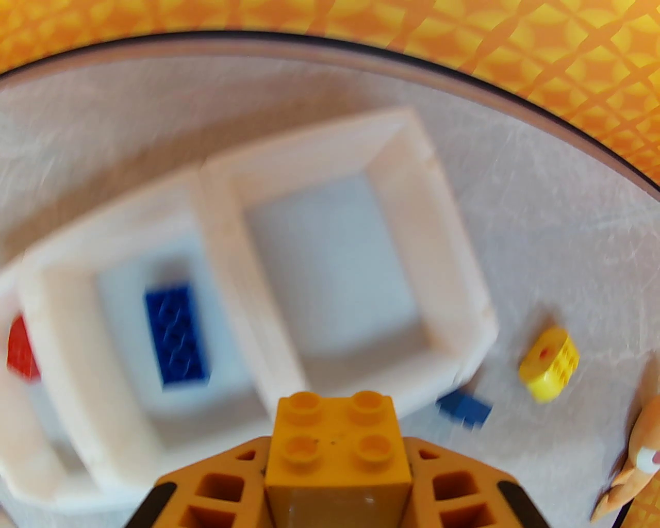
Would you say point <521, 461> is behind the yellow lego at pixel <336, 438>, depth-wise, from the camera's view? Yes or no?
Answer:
Yes.
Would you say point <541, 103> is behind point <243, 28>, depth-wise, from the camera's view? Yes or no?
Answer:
Yes.
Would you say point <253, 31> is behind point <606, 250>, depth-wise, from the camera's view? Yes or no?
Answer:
No.
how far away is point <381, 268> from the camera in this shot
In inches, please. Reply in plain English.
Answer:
9.8 inches or so.
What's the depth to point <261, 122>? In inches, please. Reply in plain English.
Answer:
9.5 inches from the camera.
